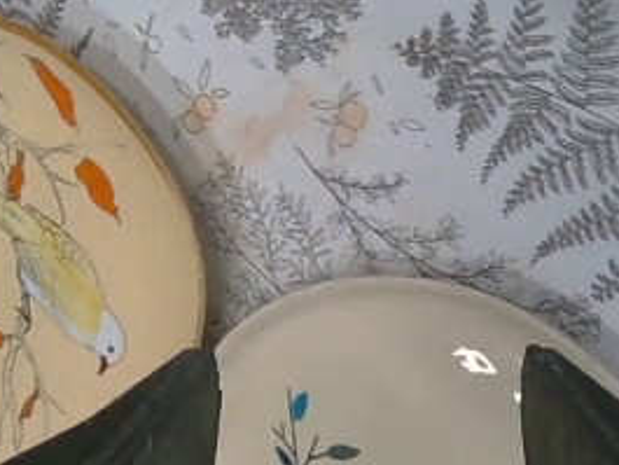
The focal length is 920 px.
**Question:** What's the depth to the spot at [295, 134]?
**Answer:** About 32.6 cm.

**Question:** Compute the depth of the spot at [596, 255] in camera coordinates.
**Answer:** About 28.0 cm.

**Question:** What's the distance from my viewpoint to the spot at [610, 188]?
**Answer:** About 27.4 cm.

